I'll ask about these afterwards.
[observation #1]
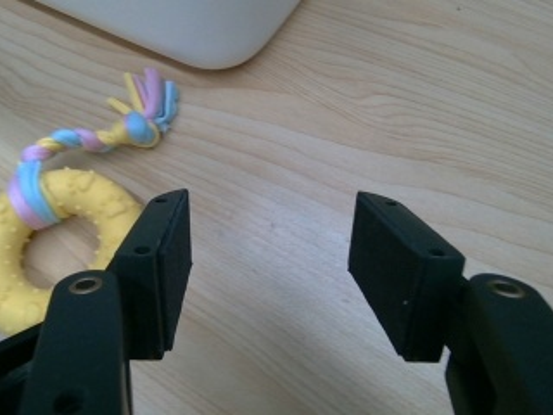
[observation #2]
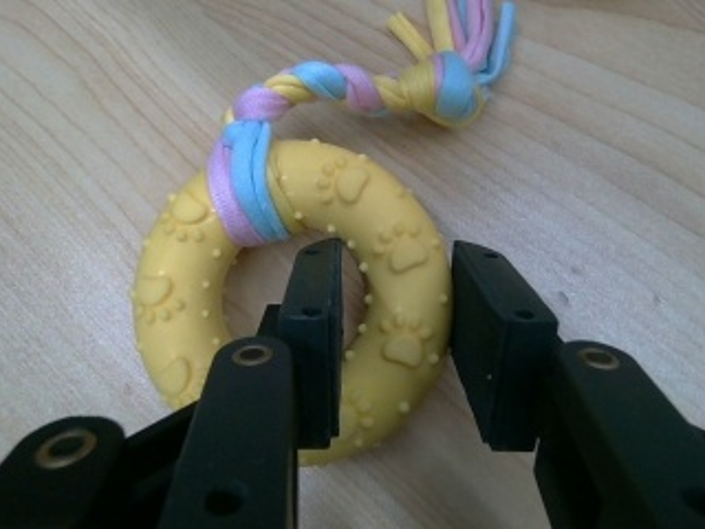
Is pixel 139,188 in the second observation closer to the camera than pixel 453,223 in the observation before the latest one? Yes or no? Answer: Yes
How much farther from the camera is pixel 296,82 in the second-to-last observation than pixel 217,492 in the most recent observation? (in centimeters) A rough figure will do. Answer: 16 cm
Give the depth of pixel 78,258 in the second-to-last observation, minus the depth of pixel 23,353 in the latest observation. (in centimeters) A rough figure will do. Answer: 3 cm
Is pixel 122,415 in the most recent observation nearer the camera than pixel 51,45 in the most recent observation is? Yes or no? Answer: Yes
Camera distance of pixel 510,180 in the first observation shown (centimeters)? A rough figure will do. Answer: 19 cm
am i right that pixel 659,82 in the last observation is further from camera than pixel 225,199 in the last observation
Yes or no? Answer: Yes
